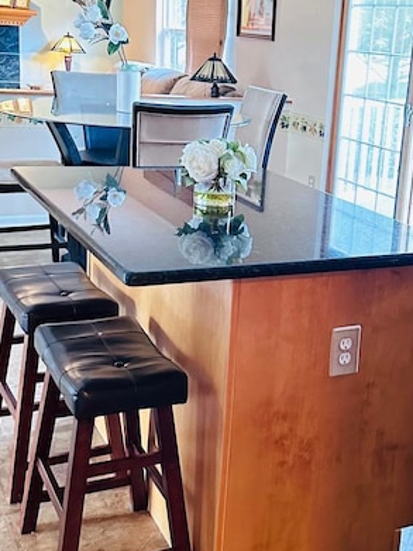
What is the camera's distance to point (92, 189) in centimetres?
263

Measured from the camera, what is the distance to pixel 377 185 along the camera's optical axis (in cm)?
525

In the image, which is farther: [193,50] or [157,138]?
[193,50]

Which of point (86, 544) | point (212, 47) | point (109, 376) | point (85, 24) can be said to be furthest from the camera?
point (212, 47)

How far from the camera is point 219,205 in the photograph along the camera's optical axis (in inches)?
89.3

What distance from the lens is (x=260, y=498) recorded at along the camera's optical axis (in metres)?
2.06

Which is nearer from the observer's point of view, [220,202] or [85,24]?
[220,202]

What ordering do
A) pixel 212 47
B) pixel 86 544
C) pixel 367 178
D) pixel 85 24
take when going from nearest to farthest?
pixel 86 544
pixel 85 24
pixel 367 178
pixel 212 47

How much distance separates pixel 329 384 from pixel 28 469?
39.9 inches

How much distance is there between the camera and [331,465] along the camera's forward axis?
212 cm

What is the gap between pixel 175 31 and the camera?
8682 mm

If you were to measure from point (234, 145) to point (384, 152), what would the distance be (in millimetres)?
3122

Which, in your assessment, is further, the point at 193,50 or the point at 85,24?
the point at 193,50

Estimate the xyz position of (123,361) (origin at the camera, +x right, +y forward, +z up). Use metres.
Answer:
(-0.20, 2.04, -0.21)

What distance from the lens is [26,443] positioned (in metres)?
2.55

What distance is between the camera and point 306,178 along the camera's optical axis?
5.99 meters

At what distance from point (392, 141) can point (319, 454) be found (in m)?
3.33

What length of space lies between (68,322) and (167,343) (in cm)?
29

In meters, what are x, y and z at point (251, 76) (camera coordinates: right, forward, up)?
(0.37, 6.68, 1.63)

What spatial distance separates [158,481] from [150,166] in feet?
5.11

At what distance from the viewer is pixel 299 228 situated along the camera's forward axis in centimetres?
222

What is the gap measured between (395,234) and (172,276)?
0.73 metres

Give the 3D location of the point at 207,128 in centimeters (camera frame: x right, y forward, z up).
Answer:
(1, 393, 70)
